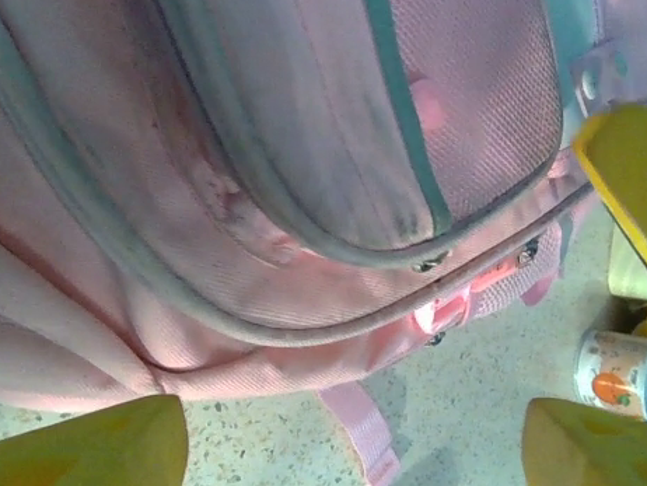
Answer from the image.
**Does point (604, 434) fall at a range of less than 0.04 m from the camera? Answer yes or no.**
no

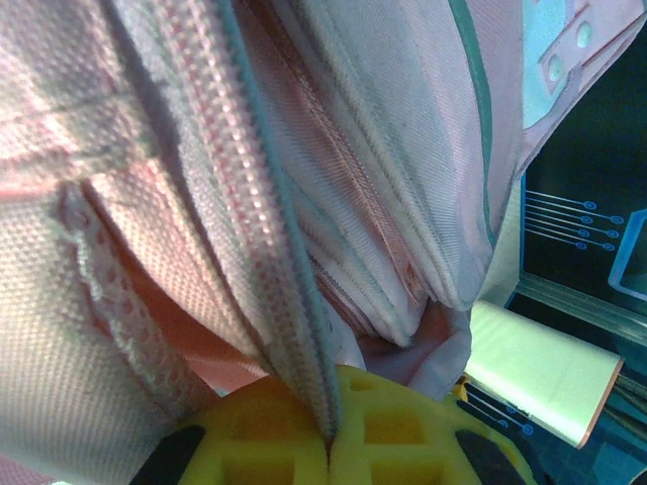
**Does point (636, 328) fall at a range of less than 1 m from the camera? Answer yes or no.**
yes

